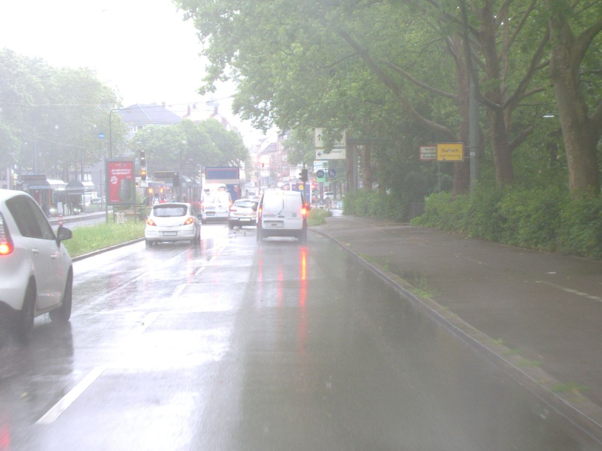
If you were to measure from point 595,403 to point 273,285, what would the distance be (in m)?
36.4

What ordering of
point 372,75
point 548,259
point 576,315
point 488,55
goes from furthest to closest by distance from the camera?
point 372,75
point 488,55
point 548,259
point 576,315

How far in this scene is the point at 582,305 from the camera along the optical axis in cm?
1766

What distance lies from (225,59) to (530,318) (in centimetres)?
3269

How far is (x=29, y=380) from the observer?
13437mm

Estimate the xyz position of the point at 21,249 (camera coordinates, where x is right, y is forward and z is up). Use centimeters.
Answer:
(-281, 1358, -24)

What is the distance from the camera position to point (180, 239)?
43.9 metres

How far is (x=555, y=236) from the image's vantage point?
106 ft

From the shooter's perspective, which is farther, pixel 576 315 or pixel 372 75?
pixel 372 75

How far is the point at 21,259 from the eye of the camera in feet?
44.2

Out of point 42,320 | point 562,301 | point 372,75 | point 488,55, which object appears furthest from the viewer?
point 372,75

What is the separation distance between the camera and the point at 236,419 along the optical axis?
9.52 metres

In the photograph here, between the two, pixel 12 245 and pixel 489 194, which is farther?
pixel 489 194

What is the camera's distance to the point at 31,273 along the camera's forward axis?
13.6 m

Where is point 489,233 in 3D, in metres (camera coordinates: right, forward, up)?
(5.80, 41.54, -0.24)

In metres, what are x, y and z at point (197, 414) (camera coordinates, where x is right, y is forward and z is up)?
(-0.75, 9.80, -1.37)

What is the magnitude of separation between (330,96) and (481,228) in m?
16.5

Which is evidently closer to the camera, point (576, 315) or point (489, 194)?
point (576, 315)

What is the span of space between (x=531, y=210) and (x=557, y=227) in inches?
66.1

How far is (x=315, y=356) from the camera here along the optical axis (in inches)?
3098

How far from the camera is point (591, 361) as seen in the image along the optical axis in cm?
1198

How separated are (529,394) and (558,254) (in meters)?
20.7

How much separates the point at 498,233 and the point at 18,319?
28.0 metres
